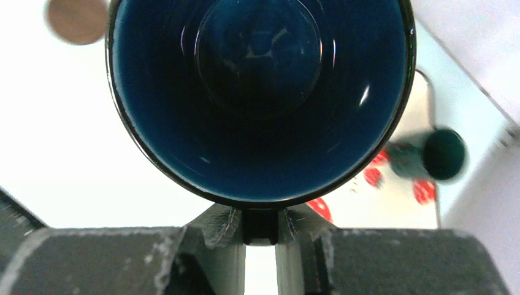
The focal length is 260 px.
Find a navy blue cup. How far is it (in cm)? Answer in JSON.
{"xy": [260, 85], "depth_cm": 13.5}
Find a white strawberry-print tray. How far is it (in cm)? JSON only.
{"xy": [381, 201], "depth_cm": 47.8}
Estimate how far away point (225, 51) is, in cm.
13.0
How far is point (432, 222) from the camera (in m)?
0.497
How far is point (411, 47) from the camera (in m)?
0.086
